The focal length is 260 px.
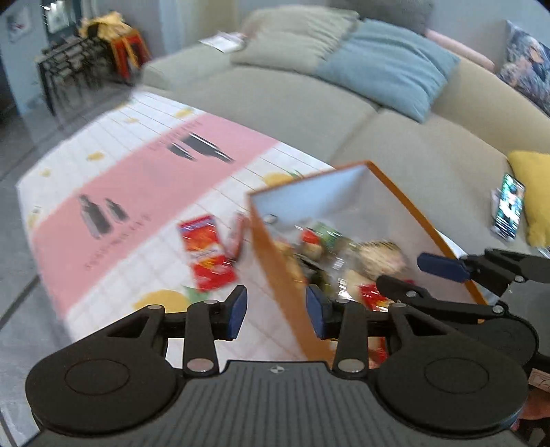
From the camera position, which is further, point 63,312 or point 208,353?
point 63,312

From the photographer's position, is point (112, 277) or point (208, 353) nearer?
point (208, 353)

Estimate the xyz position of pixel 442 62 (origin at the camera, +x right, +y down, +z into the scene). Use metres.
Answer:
(0.613, -0.618, 0.647)

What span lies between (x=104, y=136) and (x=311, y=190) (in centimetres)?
69.8

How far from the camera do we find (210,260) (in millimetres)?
385

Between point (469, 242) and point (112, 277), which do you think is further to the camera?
point (469, 242)

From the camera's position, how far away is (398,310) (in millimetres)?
88

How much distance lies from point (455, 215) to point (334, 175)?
0.330 meters

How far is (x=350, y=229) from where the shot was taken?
1.435 feet

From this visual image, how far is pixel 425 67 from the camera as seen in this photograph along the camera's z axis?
656 mm

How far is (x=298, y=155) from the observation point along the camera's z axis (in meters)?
0.566

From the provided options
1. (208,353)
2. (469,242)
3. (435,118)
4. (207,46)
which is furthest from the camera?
(207,46)

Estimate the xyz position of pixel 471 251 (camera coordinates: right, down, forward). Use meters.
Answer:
(0.406, 0.046, 0.420)

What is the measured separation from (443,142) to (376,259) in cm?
56.1

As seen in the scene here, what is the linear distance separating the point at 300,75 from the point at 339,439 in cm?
103.7

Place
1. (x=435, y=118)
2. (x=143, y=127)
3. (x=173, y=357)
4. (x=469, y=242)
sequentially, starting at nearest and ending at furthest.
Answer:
(x=173, y=357) → (x=469, y=242) → (x=143, y=127) → (x=435, y=118)

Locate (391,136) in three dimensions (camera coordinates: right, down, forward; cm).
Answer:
(32.0, -25.9, 63.3)

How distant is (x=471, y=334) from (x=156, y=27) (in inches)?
111.82

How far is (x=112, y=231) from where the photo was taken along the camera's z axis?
1.384 feet

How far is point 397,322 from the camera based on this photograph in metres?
0.080

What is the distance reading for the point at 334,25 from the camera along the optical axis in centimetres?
80.4

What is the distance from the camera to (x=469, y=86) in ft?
2.179

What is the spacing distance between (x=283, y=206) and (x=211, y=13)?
279.8 cm
